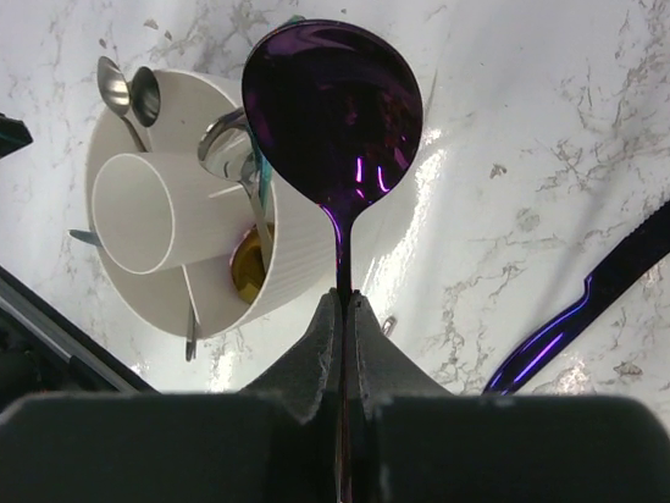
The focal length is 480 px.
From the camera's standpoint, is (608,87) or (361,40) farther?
(608,87)

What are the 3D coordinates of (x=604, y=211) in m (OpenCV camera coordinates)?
(0.141, -0.021, 0.242)

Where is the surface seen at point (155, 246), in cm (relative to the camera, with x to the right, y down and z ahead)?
(-9.6, -0.3, 25.9)

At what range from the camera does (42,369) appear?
52.7 centimetres

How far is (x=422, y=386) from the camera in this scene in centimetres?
8.1

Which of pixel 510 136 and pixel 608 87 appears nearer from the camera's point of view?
pixel 608 87

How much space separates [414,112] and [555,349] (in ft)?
0.69

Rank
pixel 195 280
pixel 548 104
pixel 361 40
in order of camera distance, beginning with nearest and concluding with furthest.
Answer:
1. pixel 361 40
2. pixel 548 104
3. pixel 195 280

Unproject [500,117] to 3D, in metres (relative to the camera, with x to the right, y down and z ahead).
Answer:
(0.092, -0.074, 0.260)

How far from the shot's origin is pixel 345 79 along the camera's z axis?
0.11 meters

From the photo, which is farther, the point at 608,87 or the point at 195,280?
the point at 195,280

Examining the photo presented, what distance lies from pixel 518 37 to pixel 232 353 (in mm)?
307

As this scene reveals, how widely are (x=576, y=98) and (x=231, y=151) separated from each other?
0.585 ft

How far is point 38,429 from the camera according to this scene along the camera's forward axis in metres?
0.03

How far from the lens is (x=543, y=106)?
24.8 cm

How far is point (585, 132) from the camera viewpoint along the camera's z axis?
0.24m

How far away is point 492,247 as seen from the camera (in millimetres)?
275

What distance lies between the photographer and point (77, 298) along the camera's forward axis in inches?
19.43

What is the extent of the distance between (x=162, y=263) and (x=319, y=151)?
0.497ft

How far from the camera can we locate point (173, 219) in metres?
0.23

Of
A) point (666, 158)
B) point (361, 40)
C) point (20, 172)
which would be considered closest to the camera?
point (361, 40)

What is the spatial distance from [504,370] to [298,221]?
0.15 m
